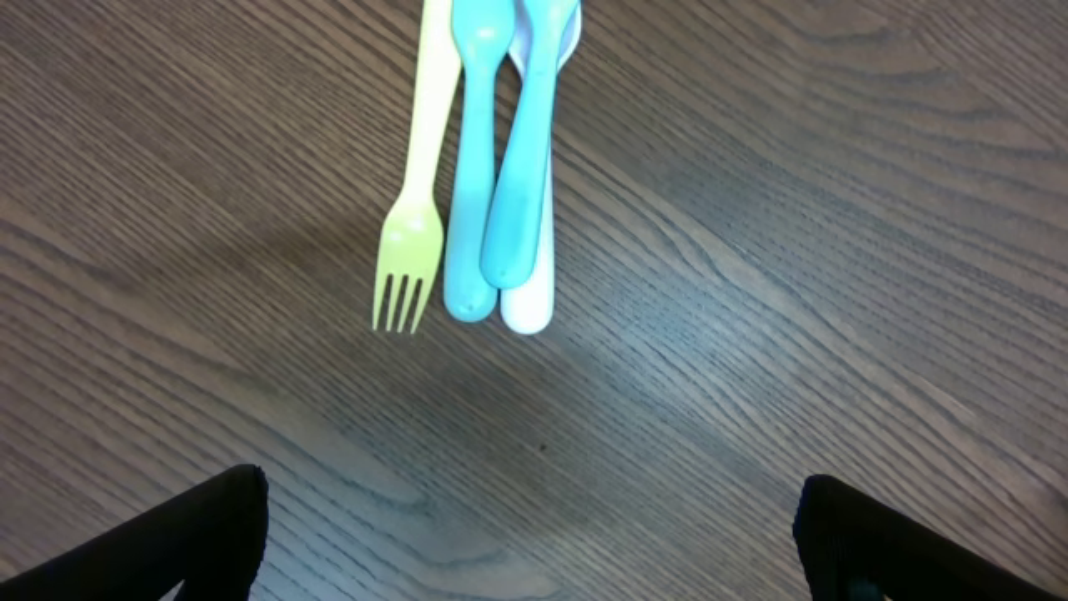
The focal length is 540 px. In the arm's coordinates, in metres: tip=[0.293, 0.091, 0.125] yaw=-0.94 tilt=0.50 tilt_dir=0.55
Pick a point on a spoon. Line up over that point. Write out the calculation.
Spoon: at (528, 299)
Going straight down, the gripper lands at: (519, 395)
Offset right in the picture ≈ 0.003 m
Offset up in the picture ≈ 0.040 m
Picture right, in the arm's axes = (cos(yaw), sin(yaw)) = (cos(-0.94), sin(-0.94)) = (0.590, -0.808)
Picture up, in the arm's axes = (-sin(yaw), cos(yaw)) = (0.808, 0.590)
Move = offset right · picture right + offset up · picture up = 0.003 · (0.590, -0.808) + 0.040 · (0.808, 0.590) = (0.034, 0.021) m
New position = tip + move = (0.293, 0.091) + (0.034, 0.021) = (0.327, 0.112) m
Distance to move = √(0.034² + 0.021²) = 0.040 m
Already lined up (within 0.02 m)? 0.040 ≥ 0.02, so no
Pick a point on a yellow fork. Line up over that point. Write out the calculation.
Yellow fork: at (413, 234)
Going straight down, the gripper lands at: (519, 395)
Offset right in the picture ≈ -0.045 m
Offset up in the picture ≈ 0.066 m
Picture right, in the arm's axes = (cos(yaw), sin(yaw)) = (cos(-0.94), sin(-0.94)) = (0.590, -0.808)
Picture up, in the arm's axes = (-sin(yaw), cos(yaw)) = (0.808, 0.590)
Move = offset right · picture right + offset up · picture up = -0.045 · (0.590, -0.808) + 0.066 · (0.808, 0.590) = (0.027, 0.075) m
New position = tip + move = (0.293, 0.091) + (0.027, 0.075) = (0.320, 0.166) m
Distance to move = √(0.027² + 0.075²) = 0.080 m
Already lined up (within 0.02 m)? 0.080 ≥ 0.02, so no
